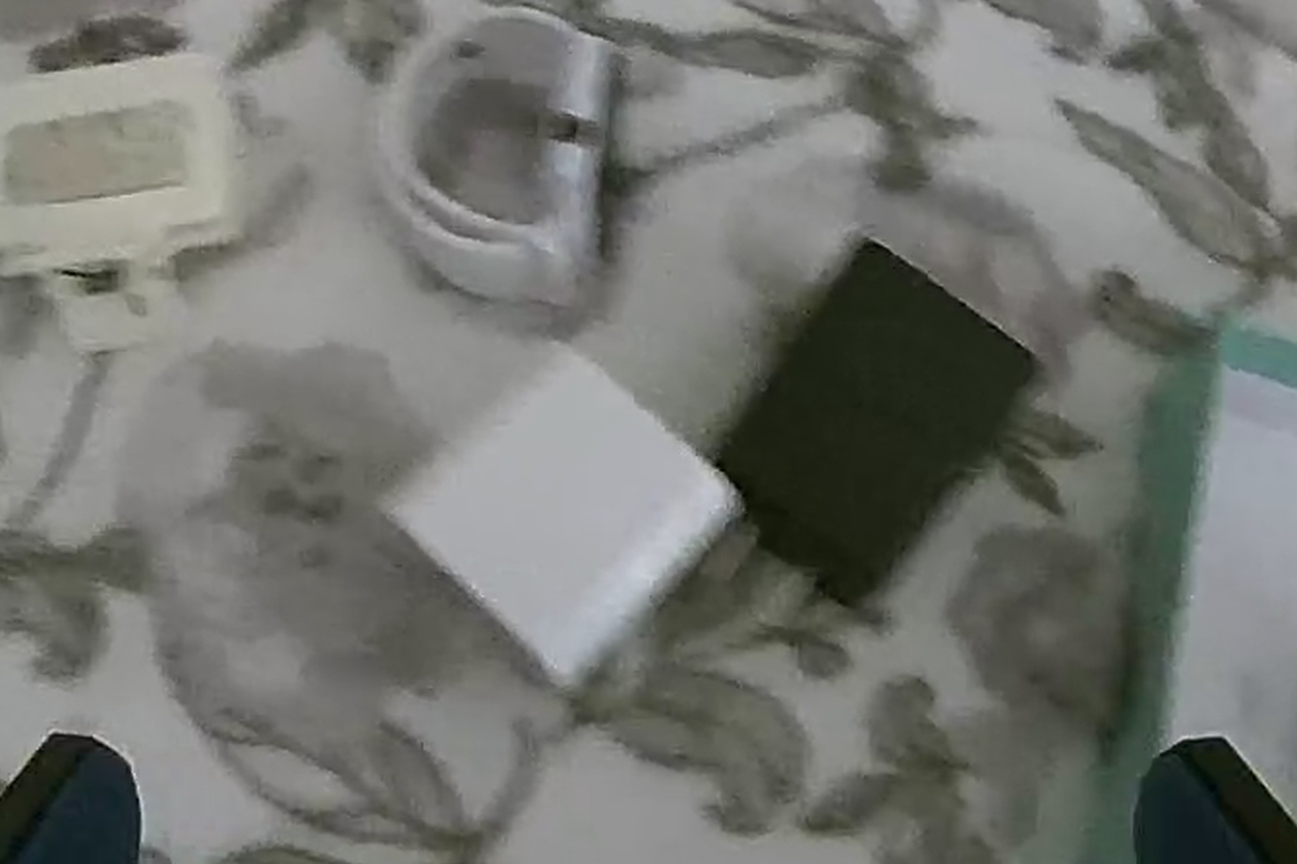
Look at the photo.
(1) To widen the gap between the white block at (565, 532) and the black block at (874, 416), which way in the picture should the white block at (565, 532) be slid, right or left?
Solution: left
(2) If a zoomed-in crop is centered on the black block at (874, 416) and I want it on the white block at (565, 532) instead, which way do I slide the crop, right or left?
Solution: left
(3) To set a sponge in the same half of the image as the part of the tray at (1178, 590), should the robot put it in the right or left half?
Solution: right
